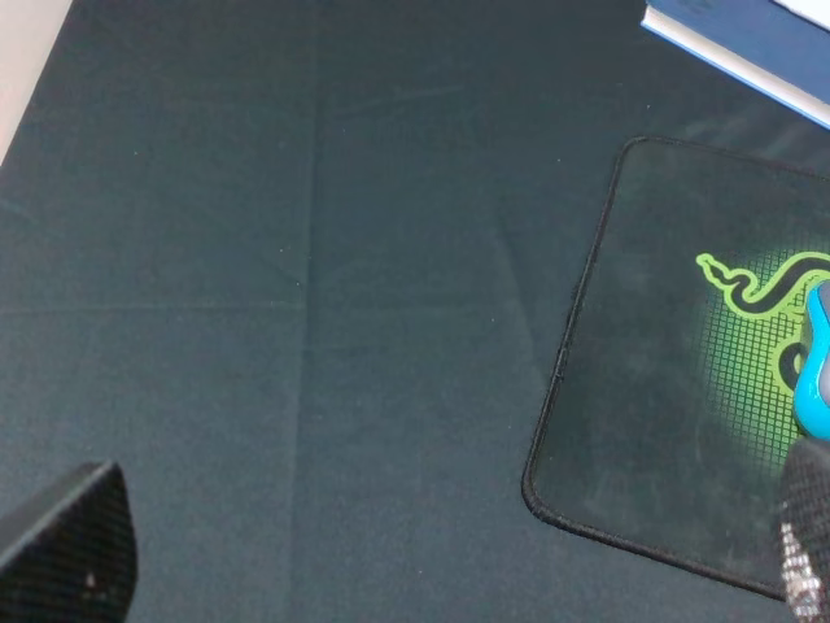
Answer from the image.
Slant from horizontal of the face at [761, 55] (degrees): 70
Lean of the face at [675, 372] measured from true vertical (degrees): 89
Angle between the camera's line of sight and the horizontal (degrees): 58
